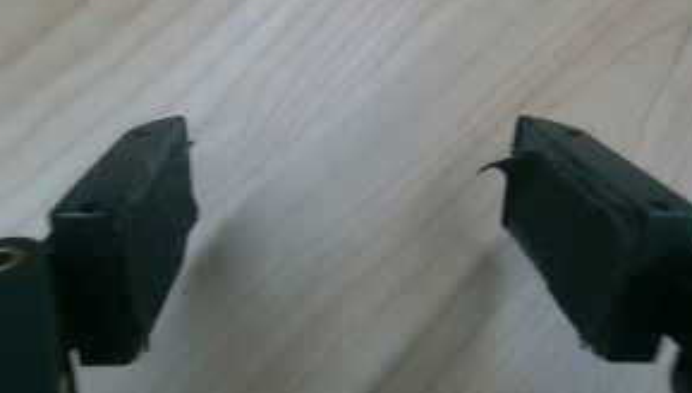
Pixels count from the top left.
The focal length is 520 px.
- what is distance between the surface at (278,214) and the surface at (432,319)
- Just about 3.9 cm.
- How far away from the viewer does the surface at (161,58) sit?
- That's 13.0 cm.
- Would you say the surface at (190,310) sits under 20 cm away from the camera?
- yes
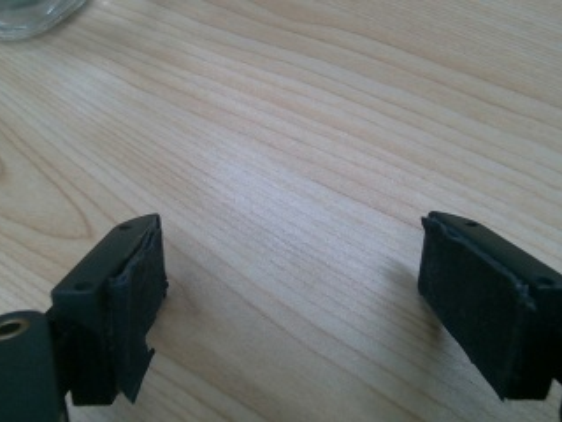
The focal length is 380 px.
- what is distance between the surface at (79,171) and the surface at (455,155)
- Just about 12.6 cm.
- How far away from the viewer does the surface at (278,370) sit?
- That's 9.5 cm.
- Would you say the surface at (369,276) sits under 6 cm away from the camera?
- no
